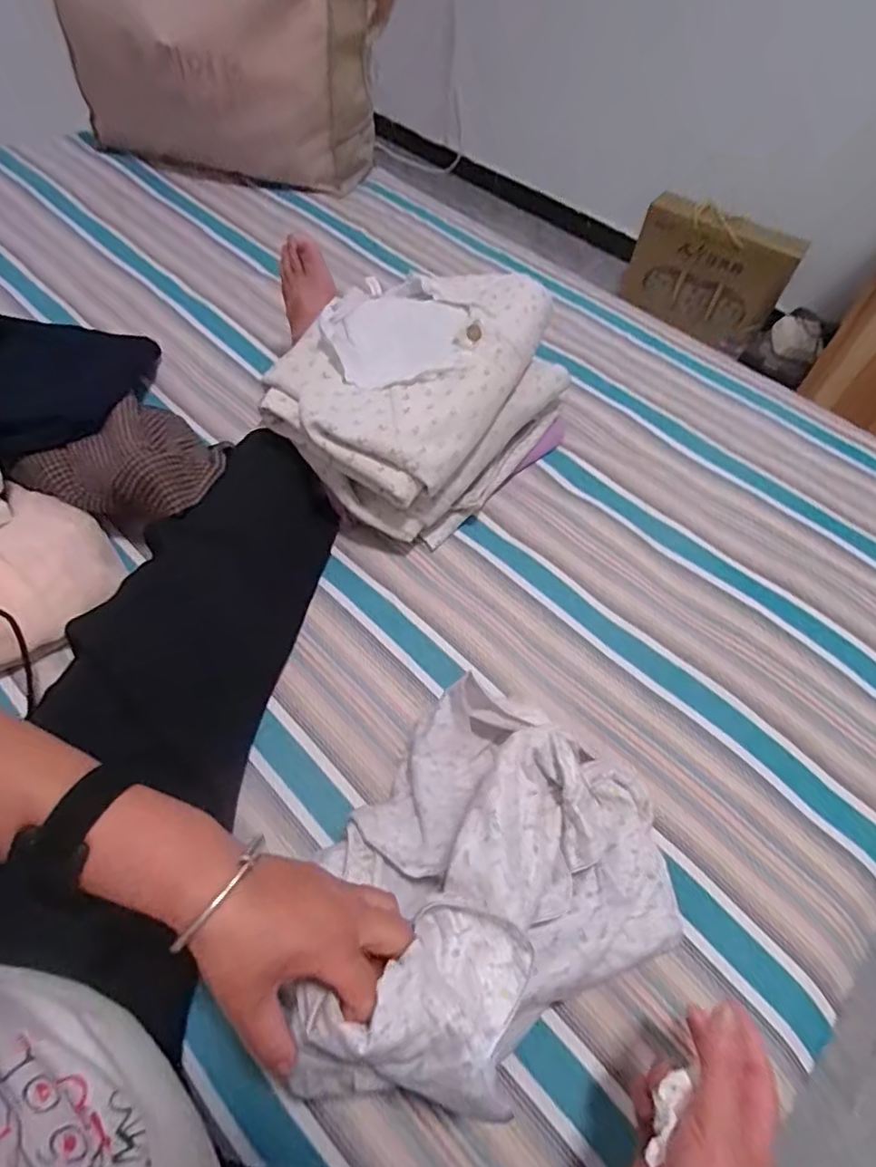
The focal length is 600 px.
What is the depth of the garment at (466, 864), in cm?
41.3
